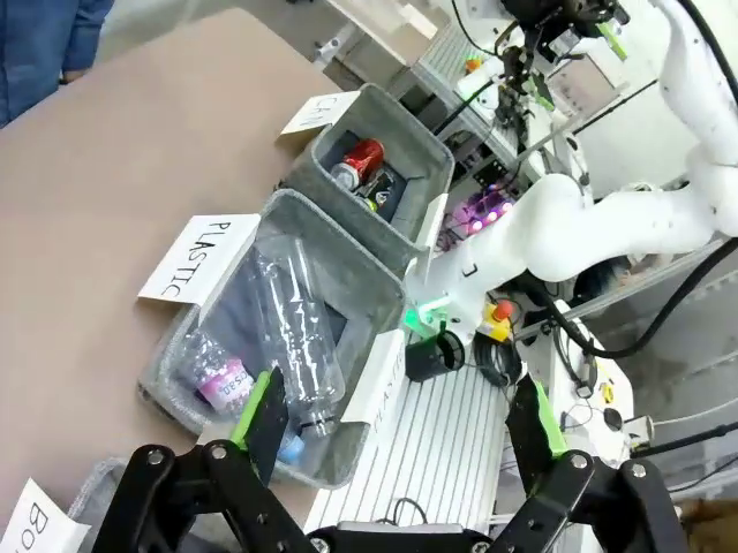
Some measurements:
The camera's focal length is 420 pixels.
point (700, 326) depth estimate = 225.0 centimetres
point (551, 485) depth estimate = 8.4 centimetres
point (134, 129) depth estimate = 48.3 centimetres
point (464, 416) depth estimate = 86.8 centimetres
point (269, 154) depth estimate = 61.9 centimetres
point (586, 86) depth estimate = 196.5 centimetres
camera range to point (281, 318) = 50.5 centimetres
